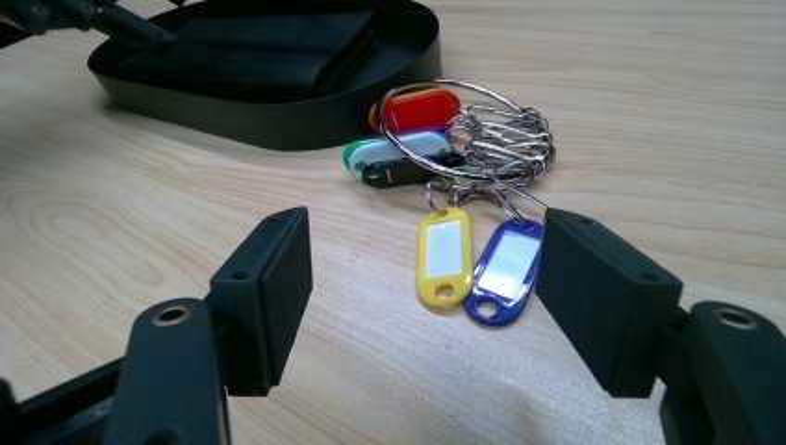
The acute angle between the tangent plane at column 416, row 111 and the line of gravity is 22 degrees.
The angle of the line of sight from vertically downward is 45 degrees.
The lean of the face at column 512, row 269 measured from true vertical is 83 degrees.
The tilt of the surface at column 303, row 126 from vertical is 2 degrees.
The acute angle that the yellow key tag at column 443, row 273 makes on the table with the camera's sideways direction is 82 degrees.
